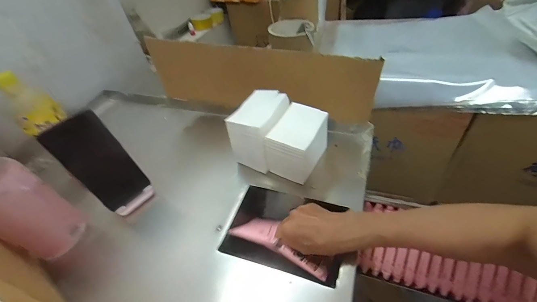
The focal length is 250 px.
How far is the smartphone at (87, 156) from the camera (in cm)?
39.6
